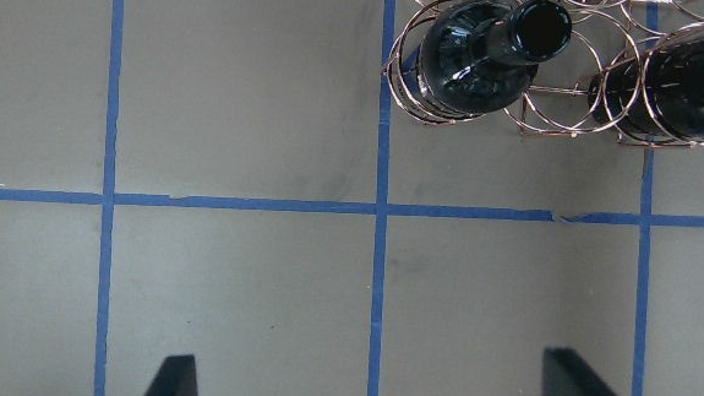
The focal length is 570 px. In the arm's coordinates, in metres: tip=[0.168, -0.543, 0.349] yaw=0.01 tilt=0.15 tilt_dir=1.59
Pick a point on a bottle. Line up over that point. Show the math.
Bottle: at (483, 50)
Where the gripper would land: (340, 242)
Gap right in the picture: about 0.075 m
Gap up in the picture: about 0.122 m
Picture right, in the arm's axes = (cos(yaw), sin(yaw)) = (cos(0.01), sin(0.01)) = (1.000, 0.010)
Picture up, in the arm's axes = (-sin(yaw), cos(yaw)) = (-0.010, 1.000)
Move = gap right * picture right + gap up * picture up = 0.075 * (1.000, 0.010) + 0.122 * (-0.010, 1.000) = (0.074, 0.123) m
New position = tip + move = (0.168, -0.543) + (0.074, 0.123) = (0.242, -0.420) m
Length of the move = sqrt(0.074^2 + 0.123^2) = 0.144 m
Lined up already (within 0.02 m)? 0.144 >= 0.02, so no
